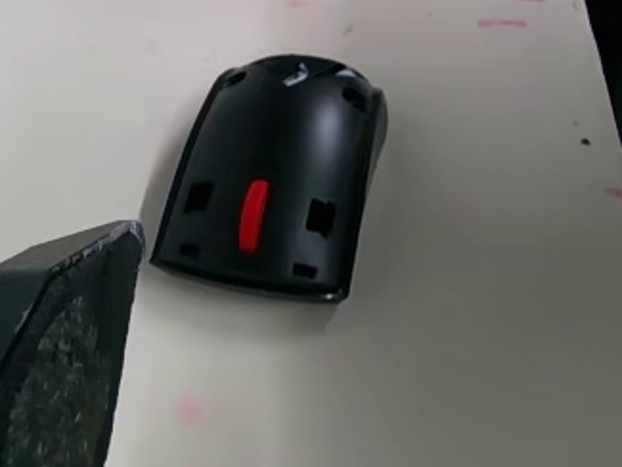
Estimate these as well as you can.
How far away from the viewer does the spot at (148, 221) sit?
About 24.5 centimetres
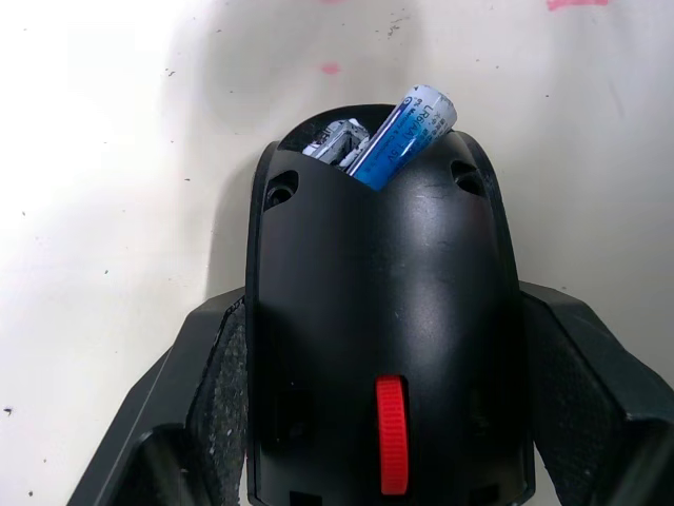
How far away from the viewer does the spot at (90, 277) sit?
About 11.5 centimetres
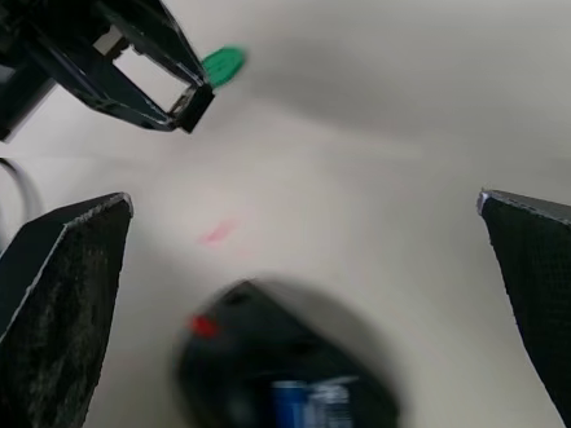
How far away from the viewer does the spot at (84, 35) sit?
About 15.9 centimetres
